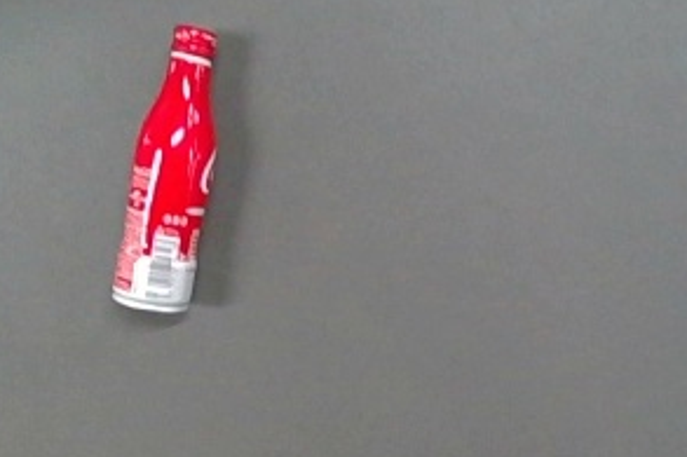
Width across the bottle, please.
A gripper closing on the bottle needs an opening of about 5.3 cm.

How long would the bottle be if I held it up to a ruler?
Taking its longest dimension, the bottle measures about 18.6 cm.

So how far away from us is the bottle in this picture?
Looking through the camera, the bottle is about 59.4 cm away.

